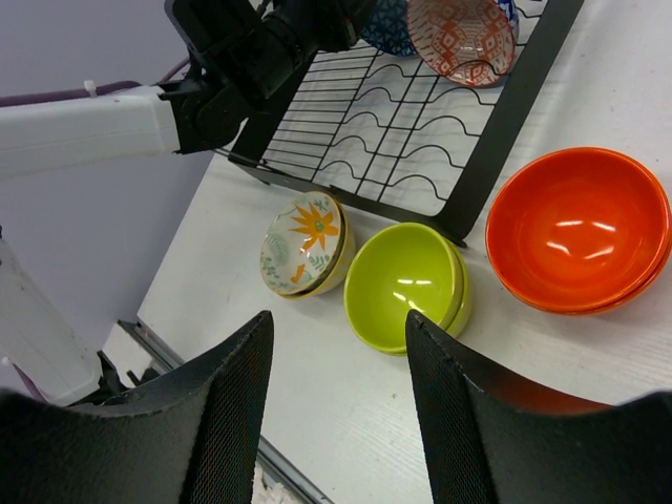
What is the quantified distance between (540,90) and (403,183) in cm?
15.5

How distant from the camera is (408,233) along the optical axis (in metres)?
0.365

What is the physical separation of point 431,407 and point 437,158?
0.365 meters

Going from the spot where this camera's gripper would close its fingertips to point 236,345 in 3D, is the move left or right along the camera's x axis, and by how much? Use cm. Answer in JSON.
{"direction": "left", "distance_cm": 2.6}

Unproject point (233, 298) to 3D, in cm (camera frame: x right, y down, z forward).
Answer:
(-16.2, 5.9, 60.3)

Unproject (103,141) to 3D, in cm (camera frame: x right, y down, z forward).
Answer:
(-21.1, -10.3, 35.8)

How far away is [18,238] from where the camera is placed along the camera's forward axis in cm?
67.5

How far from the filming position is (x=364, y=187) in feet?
1.591

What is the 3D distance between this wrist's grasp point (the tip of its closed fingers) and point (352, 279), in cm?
23.4

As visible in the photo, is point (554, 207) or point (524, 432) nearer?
point (524, 432)

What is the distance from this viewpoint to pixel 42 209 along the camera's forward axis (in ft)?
2.259

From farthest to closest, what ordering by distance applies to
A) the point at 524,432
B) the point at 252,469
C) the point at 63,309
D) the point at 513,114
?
the point at 63,309
the point at 513,114
the point at 252,469
the point at 524,432

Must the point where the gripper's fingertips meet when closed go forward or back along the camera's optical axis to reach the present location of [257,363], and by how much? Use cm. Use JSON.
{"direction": "back", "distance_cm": 3.5}

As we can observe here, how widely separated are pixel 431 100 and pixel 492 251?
238 mm

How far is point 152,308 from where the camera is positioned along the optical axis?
754mm

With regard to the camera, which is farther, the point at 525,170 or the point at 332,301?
the point at 332,301

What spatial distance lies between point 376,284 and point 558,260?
0.510 feet

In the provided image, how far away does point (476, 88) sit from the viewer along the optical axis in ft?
1.420

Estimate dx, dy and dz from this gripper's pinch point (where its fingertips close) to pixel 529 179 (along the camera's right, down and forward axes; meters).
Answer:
(0.138, -0.076, 0.153)

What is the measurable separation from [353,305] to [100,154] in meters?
0.262

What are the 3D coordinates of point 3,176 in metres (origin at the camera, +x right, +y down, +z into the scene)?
(-0.279, -0.067, 0.333)

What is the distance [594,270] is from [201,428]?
296mm

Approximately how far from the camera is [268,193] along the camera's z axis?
644 mm

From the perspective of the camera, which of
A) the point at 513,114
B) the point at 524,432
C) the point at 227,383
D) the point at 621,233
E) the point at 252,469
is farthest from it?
the point at 513,114

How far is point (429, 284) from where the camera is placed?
0.369 metres

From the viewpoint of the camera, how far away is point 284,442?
17.66 inches
